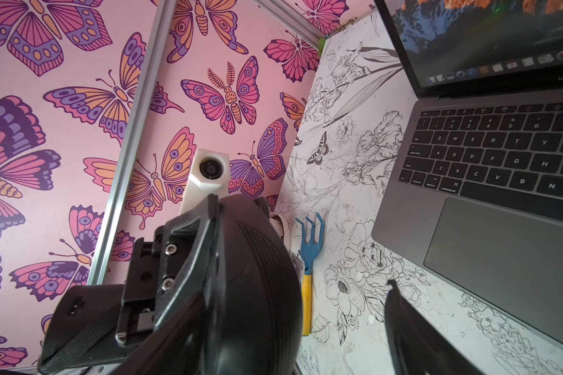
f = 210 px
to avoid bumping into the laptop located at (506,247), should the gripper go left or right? Left
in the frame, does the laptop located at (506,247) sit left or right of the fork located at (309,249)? Right
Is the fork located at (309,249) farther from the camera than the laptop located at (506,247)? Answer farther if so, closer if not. Farther
